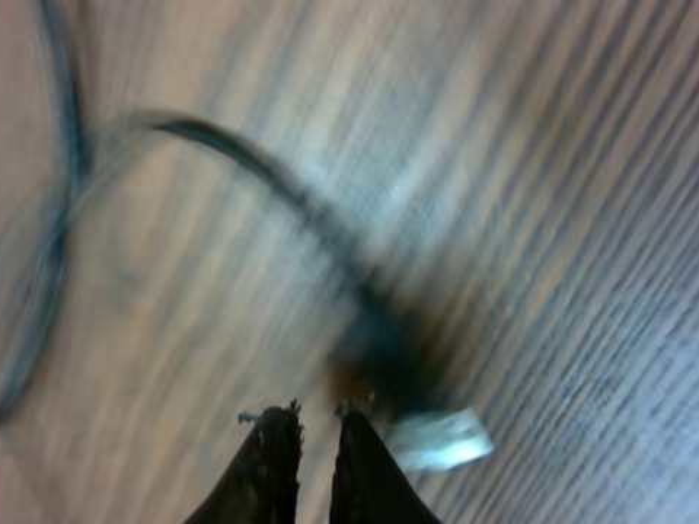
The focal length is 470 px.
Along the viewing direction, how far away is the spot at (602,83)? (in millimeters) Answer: 90 mm
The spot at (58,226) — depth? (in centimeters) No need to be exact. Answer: 13 cm
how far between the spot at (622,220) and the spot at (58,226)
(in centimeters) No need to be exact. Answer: 14 cm
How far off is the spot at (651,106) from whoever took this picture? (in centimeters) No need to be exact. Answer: 9 cm
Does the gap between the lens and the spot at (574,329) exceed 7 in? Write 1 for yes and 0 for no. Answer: 0
